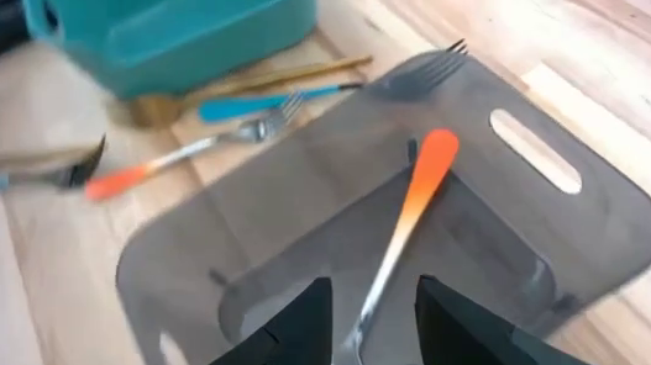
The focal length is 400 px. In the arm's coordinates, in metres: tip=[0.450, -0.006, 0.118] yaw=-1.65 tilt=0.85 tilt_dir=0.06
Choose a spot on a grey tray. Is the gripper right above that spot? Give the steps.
Grey tray: pixel (566, 264)
Going straight down, the gripper lands at: (396, 361)
Error right in the image ≈ 0.100 m
Error up in the image ≈ 0.051 m
Image right, in the arm's axes = (cos(yaw), sin(yaw)) = (cos(-1.65), sin(-1.65)) = (-0.079, -0.997)
Image up, in the arm's axes = (-sin(yaw), cos(yaw)) = (0.997, -0.079)
Move = error right × image right + error up × image up = 0.100 × (-0.079, -0.997) + 0.051 × (0.997, -0.079) = (0.043, -0.104) m
Goal = tip + move = (0.450, -0.006) + (0.043, -0.104) = (0.493, -0.110) m
Length of the move = √(0.043² + (-0.104)²) = 0.113 m
Lined up (within 0.02 m)? 0.113 ≥ 0.02, so no
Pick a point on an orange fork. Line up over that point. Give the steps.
Orange fork: pixel (399, 233)
Going straight down, the gripper lands at: (396, 361)
Error right in the image ≈ 0.007 m
Error up in the image ≈ 0.068 m
Image right, in the arm's axes = (cos(yaw), sin(yaw)) = (cos(-1.65), sin(-1.65)) = (-0.079, -0.997)
Image up, in the arm's axes = (-sin(yaw), cos(yaw)) = (0.997, -0.079)
Move = error right × image right + error up × image up = 0.007 × (-0.079, -0.997) + 0.068 × (0.997, -0.079) = (0.067, -0.012) m
Goal = tip + move = (0.450, -0.006) + (0.067, -0.012) = (0.517, -0.018) m
Length of the move = √(0.067² + (-0.012)²) = 0.068 m
Lined up already (within 0.02 m)? 0.068 ≥ 0.02, so no
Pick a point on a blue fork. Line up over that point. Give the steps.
Blue fork: pixel (251, 107)
Going straight down, the gripper lands at: (396, 361)
Error right in the image ≈ -0.100 m
Error up in the image ≈ 0.189 m
Image right, in the arm's axes = (cos(yaw), sin(yaw)) = (cos(-1.65), sin(-1.65)) = (-0.079, -0.997)
Image up, in the arm's axes = (-sin(yaw), cos(yaw)) = (0.997, -0.079)
Move = error right × image right + error up × image up = -0.100 × (-0.079, -0.997) + 0.189 × (0.997, -0.079) = (0.196, 0.085) m
Goal = tip + move = (0.450, -0.006) + (0.196, 0.085) = (0.646, 0.079) m
Length of the move = √(0.196² + 0.085²) = 0.214 m
Lined up already (within 0.02 m)? 0.214 ≥ 0.02, so no
